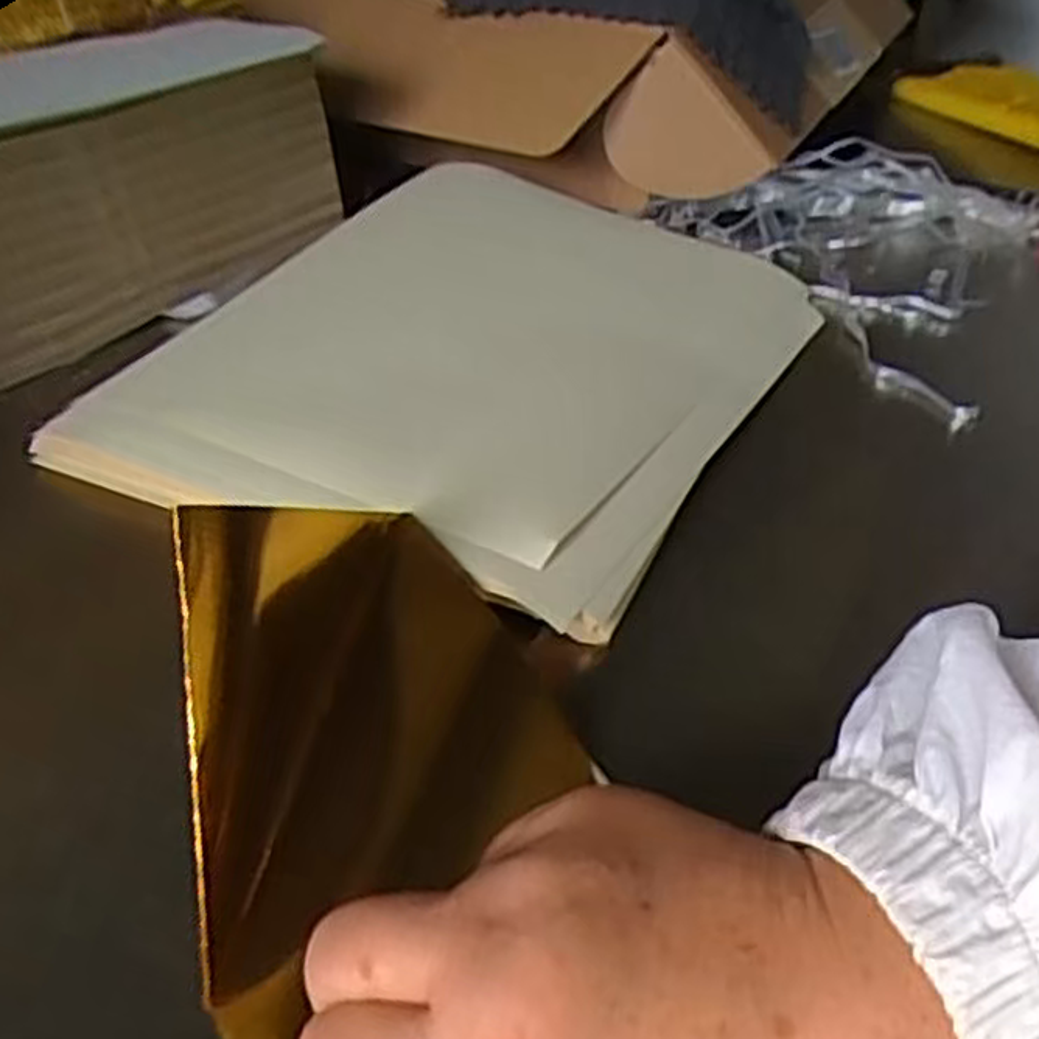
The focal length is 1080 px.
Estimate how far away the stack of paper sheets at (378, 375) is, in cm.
41.8
